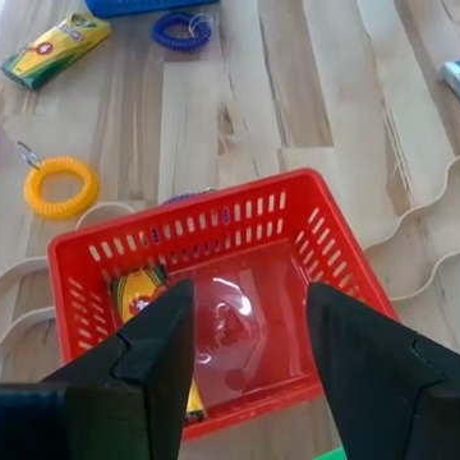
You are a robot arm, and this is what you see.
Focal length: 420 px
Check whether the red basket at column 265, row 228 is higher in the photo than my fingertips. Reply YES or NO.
YES.
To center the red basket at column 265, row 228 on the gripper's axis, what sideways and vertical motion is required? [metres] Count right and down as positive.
0.022, 0.030
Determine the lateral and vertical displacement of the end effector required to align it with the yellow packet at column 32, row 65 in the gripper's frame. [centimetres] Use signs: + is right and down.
-16.2, -7.0
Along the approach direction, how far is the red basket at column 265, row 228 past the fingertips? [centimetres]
14.8
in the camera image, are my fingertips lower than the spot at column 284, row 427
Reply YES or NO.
NO.
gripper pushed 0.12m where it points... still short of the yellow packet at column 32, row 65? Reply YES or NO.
YES.
